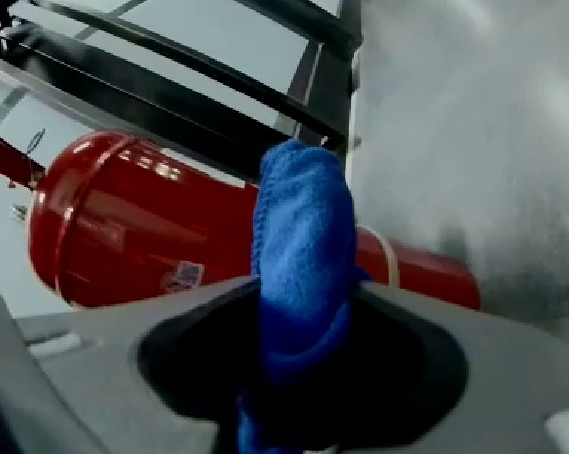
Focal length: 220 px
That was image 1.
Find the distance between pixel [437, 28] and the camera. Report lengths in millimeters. 344 mm.
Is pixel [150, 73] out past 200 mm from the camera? Yes.
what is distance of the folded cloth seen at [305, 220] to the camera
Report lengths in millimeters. 100 mm.
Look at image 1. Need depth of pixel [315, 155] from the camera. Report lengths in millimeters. 108 mm.
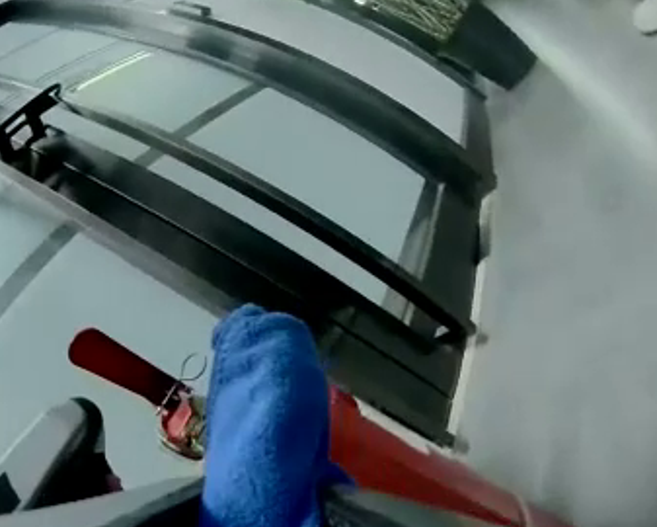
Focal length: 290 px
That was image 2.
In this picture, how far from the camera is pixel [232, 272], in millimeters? 541 mm.
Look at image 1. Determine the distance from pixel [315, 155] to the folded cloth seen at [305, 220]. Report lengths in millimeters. 35 mm.
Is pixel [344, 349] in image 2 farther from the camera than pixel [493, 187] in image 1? Yes.
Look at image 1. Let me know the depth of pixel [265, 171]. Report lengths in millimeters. 119 mm.
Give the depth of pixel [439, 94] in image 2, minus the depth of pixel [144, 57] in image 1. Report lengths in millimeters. 1077 mm.
